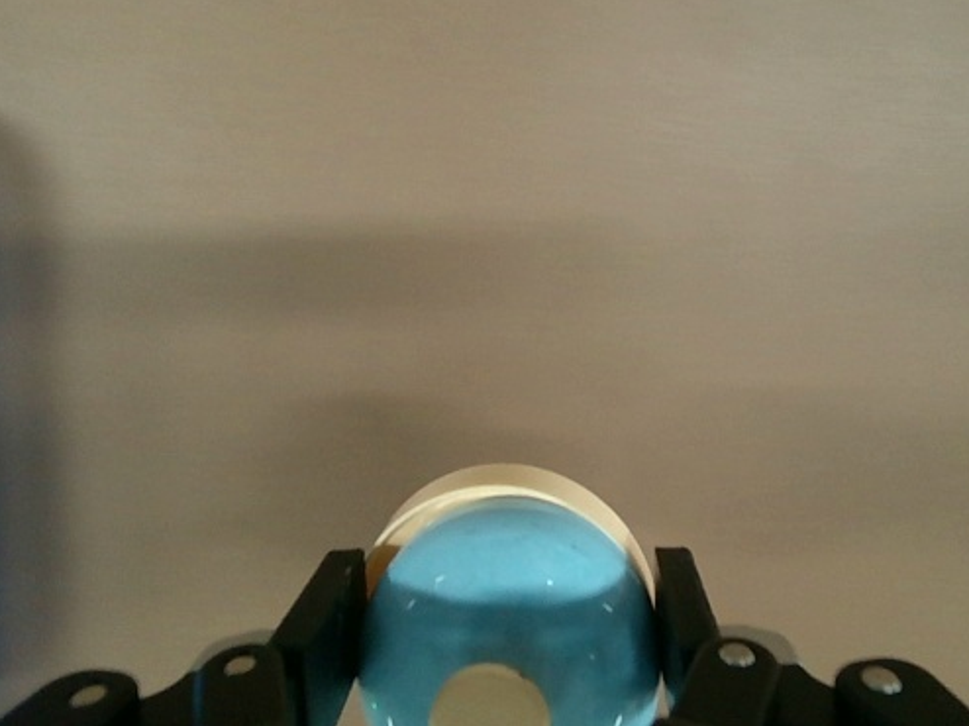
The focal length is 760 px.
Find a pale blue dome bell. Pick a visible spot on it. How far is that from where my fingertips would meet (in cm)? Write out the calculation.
Where the fingertips would meet: at (508, 581), depth ≈ 16.4 cm
Pale blue dome bell: at (510, 640), depth ≈ 12.6 cm
Ahead = object depth - fingertip depth = 12.6 - 16.4 = -3.8 cm
Right of the fingertips ≈ 0.3 cm
Down from the fingertips ≈ -0.4 cm
Distance = sqrt(ahead^2 + right^2 + down^2) = sqrt((-3.8)^2 + 0.3^2 + (-0.4)^2) = 3.8 cm
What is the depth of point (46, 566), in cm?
28.5
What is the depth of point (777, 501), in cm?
27.8
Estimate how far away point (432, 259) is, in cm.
26.6
